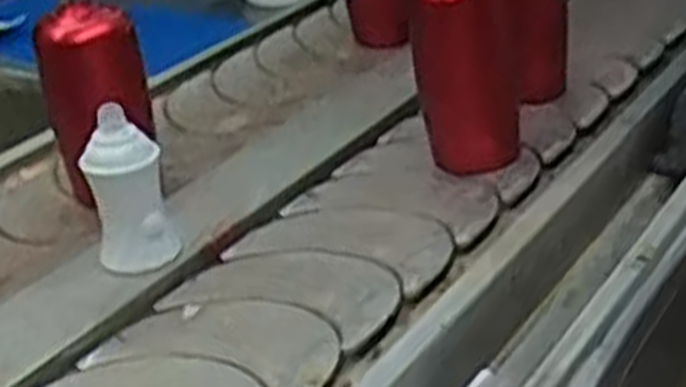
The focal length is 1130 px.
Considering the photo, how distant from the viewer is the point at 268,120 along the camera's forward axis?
1155 mm

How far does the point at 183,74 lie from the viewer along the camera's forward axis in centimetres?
130.5

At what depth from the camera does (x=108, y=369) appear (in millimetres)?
763

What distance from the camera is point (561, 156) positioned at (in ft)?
3.252

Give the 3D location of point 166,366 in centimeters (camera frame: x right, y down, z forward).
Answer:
(-11.8, 11.5, 75.9)

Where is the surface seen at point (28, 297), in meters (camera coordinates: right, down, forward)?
(-0.228, 0.076, 0.836)

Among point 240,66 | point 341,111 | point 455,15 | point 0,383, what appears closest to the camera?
point 0,383

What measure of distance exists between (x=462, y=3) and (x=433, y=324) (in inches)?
12.93

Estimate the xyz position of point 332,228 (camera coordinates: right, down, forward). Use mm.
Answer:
(-8, 28, 911)

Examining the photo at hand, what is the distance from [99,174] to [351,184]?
0.224m

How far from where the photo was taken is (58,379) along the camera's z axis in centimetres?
75.9

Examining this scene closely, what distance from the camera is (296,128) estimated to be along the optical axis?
109.2 cm

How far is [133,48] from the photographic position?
3.233 ft

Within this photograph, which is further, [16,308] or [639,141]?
[639,141]

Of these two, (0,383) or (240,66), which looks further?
(240,66)

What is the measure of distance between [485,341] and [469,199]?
0.582ft

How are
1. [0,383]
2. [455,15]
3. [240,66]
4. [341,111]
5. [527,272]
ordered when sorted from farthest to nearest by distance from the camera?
[240,66] → [341,111] → [455,15] → [527,272] → [0,383]

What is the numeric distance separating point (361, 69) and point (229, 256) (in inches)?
16.13

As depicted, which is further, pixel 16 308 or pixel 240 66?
pixel 240 66

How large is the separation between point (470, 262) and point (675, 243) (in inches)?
6.76

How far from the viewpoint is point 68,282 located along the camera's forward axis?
848 millimetres

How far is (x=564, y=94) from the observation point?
43.05 inches

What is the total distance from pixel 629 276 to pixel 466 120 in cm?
23.6
